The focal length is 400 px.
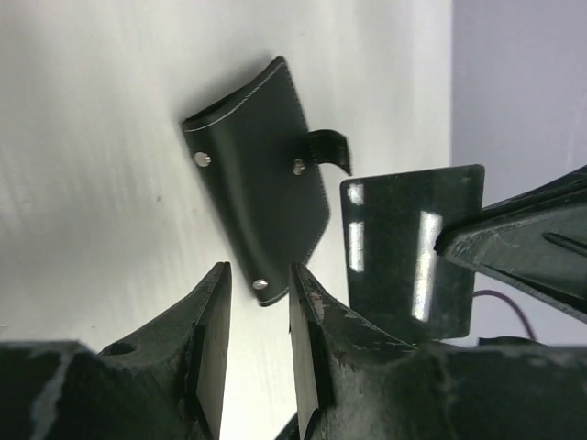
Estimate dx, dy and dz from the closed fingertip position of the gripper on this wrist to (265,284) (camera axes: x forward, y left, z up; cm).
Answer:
(5.5, 0.2, -1.4)

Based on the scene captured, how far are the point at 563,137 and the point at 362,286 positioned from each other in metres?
0.51

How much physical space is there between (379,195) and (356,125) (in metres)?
0.16

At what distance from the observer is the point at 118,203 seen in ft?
0.47

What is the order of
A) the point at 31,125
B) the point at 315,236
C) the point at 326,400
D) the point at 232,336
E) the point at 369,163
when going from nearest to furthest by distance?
the point at 326,400
the point at 31,125
the point at 232,336
the point at 315,236
the point at 369,163

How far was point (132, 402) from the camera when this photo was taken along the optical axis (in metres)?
0.04

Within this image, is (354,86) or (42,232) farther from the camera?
(354,86)

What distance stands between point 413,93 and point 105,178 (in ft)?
1.13

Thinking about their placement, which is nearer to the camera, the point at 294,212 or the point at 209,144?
the point at 209,144

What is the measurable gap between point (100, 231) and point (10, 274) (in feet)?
0.10

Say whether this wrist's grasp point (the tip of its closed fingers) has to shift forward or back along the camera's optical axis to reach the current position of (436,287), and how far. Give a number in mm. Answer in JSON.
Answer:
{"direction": "forward", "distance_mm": 23}

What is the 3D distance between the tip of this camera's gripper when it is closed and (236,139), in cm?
5.8

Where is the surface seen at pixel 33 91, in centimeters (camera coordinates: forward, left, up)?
(11.4, 7.9, 3.9)

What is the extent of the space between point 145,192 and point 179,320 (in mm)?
78

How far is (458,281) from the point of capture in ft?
0.56

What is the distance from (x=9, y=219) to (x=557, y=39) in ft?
1.99

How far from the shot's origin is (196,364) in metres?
0.07

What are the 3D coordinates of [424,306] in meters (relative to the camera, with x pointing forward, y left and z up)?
(0.175, -0.056, -0.038)

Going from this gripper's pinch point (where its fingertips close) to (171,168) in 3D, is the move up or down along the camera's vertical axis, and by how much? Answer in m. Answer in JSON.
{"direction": "up", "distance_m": 0.041}

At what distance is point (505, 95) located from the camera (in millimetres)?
556

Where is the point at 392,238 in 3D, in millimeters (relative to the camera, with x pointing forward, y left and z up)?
(162, -39, -8)

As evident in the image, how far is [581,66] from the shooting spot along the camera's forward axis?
50.2 cm

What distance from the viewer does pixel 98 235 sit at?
0.447ft

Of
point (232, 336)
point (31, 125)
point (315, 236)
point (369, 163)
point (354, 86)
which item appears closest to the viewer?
point (31, 125)

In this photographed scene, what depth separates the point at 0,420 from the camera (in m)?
0.03

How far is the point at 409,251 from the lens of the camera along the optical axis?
0.16 m

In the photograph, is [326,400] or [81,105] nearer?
[326,400]
